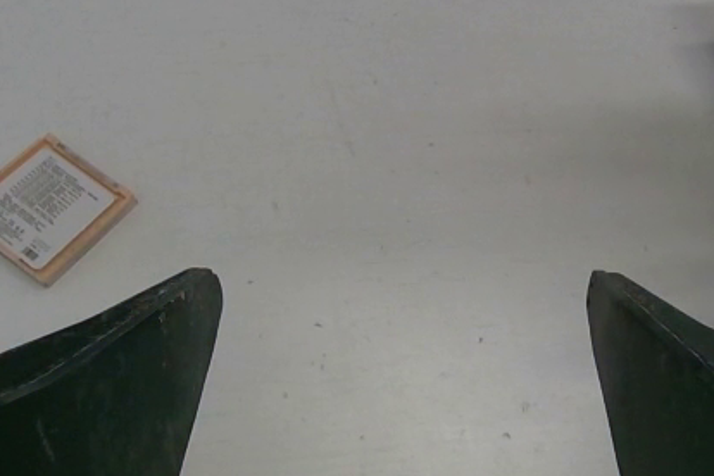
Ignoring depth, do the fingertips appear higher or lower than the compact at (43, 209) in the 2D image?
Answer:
lower
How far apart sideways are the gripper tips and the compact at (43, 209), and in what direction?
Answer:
left 21.3 cm
